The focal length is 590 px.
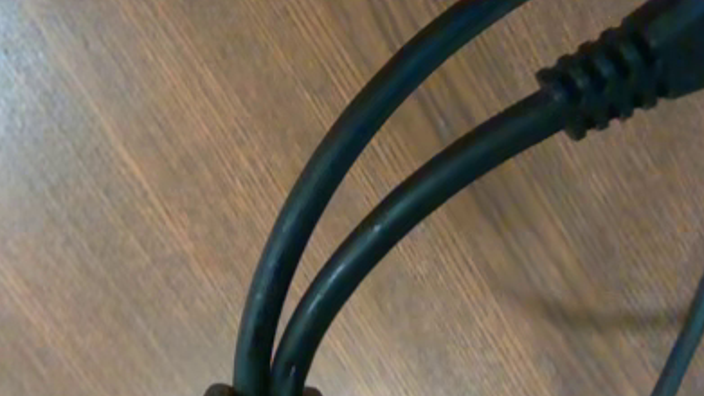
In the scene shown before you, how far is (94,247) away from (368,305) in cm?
11.5

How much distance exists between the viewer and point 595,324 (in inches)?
9.47

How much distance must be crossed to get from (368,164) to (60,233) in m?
0.129

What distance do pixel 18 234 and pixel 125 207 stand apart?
0.049 metres

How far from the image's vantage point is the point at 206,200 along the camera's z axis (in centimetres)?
22.9

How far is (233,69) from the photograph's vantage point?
222mm

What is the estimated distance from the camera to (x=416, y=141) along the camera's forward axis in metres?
0.228

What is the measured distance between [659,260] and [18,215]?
10.04 inches

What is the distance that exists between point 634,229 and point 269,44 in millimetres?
155

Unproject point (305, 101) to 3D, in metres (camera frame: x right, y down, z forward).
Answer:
(-0.019, -0.037, 0.224)

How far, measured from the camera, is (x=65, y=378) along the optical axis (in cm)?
23.8

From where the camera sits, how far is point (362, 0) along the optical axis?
22.0cm

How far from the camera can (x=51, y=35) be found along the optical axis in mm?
217

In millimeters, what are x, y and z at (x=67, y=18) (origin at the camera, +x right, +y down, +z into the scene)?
(-111, -70, 217)

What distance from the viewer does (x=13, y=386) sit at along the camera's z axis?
0.781 ft

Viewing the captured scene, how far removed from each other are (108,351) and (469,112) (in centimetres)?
17.6

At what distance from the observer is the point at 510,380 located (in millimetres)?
243

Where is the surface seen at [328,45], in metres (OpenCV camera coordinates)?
(-0.009, -0.057, 0.222)
